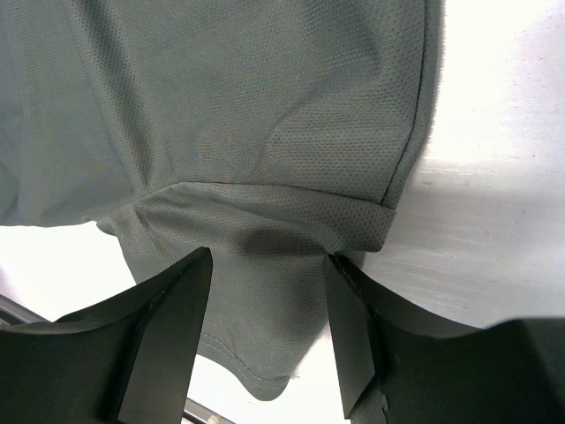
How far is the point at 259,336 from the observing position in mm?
195

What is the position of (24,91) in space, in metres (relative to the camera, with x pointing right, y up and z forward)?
(-0.155, 0.075, 0.205)

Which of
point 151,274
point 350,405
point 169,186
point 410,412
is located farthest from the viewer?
point 151,274

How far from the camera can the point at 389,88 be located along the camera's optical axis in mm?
102

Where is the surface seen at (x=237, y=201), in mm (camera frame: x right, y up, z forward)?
(-20, 7, 153)

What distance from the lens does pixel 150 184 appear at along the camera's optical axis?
0.184 metres

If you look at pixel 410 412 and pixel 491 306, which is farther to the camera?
pixel 491 306

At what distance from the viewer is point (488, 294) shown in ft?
0.399

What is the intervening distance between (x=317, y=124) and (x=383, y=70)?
2.8cm

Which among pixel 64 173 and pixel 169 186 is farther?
pixel 64 173

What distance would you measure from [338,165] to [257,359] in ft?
0.458

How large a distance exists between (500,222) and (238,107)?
0.333 ft

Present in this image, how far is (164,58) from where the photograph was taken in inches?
5.75

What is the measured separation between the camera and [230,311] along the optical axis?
199 mm

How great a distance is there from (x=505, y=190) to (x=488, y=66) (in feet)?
0.119

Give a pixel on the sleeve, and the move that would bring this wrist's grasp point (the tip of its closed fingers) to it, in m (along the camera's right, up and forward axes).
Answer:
[266, 256], offset (-0.001, -0.002, 0.012)

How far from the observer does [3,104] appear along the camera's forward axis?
0.225 metres

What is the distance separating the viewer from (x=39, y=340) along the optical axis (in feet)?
0.144
